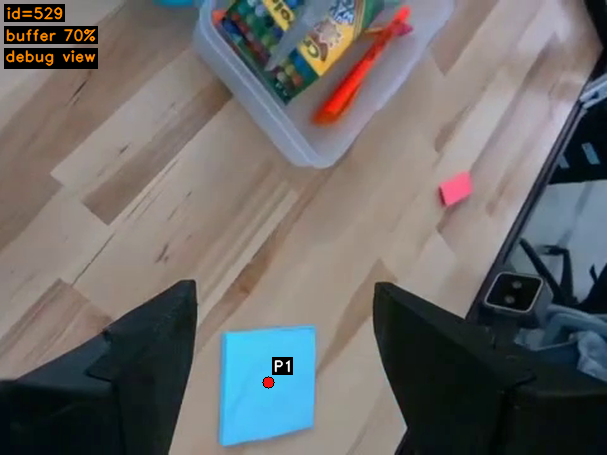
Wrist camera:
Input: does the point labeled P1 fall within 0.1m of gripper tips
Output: No.
